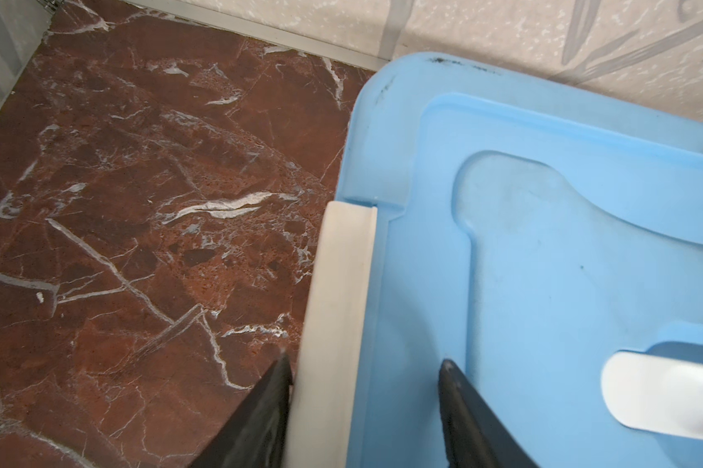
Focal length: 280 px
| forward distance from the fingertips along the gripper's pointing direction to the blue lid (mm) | 39 |
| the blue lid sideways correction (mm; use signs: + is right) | 87 |
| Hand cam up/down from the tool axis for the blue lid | up |
